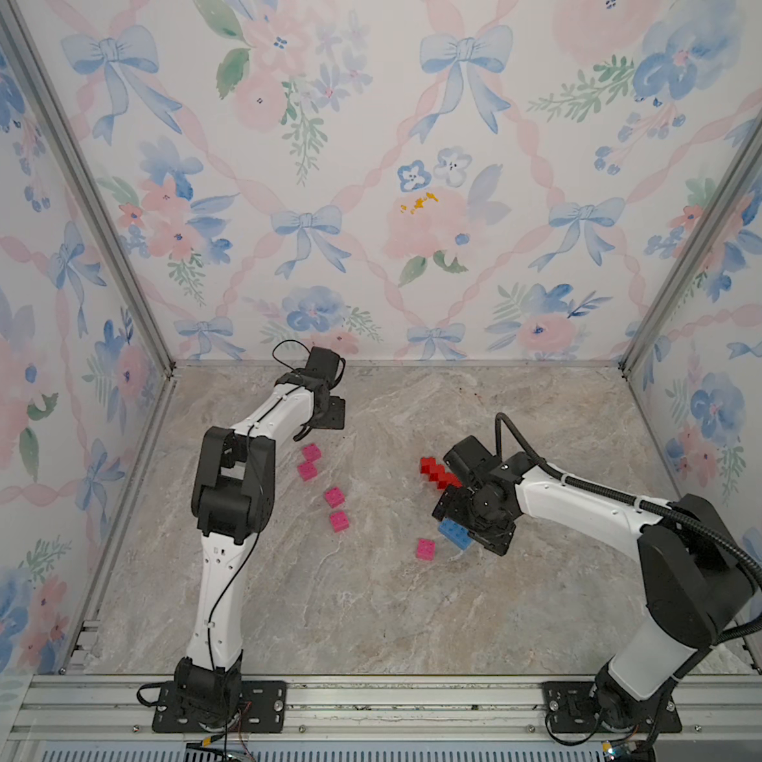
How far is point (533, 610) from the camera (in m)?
0.86
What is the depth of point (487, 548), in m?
0.82
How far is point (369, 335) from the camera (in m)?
1.21
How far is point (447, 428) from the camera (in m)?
1.11
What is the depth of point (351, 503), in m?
0.99
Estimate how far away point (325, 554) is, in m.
0.92
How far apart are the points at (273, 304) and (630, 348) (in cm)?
89.2
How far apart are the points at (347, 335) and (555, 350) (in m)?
0.54
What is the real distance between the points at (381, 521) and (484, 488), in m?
0.34
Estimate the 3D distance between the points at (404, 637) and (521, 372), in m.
0.71
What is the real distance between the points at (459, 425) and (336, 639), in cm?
53.1
